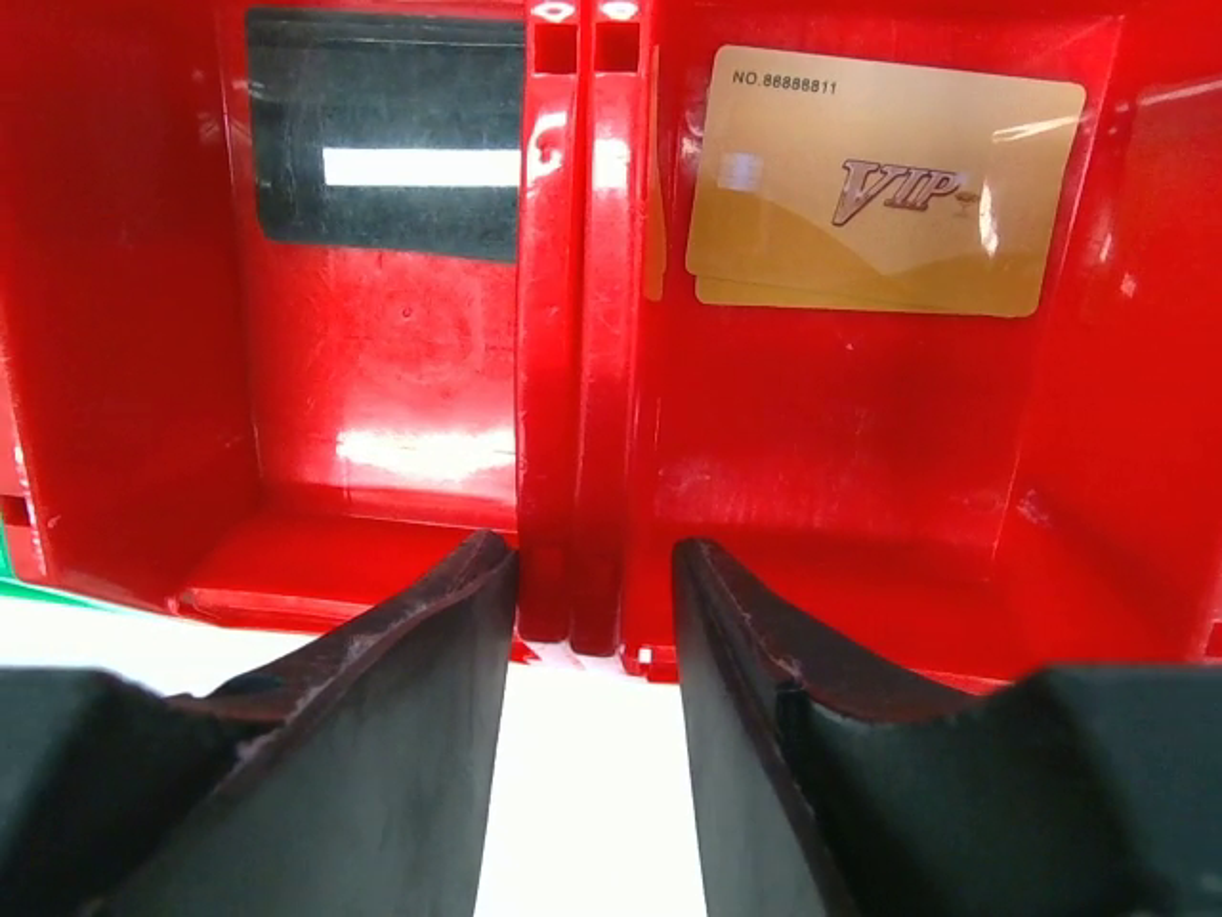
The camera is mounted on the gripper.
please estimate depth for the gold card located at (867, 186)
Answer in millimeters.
187mm
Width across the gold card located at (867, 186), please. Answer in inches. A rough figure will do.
2in
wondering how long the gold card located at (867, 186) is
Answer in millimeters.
90mm
